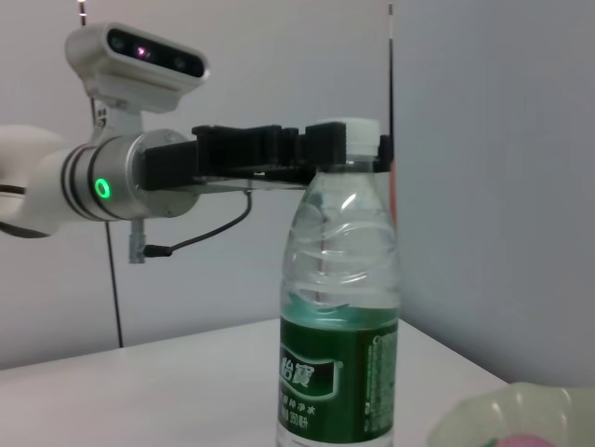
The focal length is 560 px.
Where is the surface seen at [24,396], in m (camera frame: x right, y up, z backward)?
(-0.303, -0.185, -0.616)

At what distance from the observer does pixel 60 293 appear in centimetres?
71.1

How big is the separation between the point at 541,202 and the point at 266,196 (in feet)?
1.19

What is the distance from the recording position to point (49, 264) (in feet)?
2.29

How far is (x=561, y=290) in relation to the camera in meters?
0.56

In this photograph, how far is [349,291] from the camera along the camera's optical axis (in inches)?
9.18

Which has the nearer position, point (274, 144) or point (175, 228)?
point (274, 144)

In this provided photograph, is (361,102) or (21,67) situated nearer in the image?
(21,67)

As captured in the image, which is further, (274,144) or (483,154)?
(483,154)

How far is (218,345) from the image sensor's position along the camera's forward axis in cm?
73.1

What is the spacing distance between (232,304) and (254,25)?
0.38m

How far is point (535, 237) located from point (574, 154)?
101 mm

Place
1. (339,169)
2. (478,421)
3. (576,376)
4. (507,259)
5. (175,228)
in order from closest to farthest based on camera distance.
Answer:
1. (339,169)
2. (478,421)
3. (576,376)
4. (507,259)
5. (175,228)

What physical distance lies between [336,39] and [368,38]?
0.165ft

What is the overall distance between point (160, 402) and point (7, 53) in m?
0.42

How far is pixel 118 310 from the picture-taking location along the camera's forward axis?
75.1 centimetres

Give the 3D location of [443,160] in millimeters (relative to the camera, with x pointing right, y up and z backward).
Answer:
(181, 83, -731)

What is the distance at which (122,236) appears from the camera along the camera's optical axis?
2.403ft

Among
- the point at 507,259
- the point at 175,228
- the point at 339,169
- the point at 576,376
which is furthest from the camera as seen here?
the point at 175,228

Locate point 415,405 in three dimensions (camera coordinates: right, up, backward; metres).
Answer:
(0.109, -0.178, -0.560)

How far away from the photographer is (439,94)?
2.369ft

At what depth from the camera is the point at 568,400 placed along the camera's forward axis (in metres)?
0.46

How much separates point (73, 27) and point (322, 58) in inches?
12.41
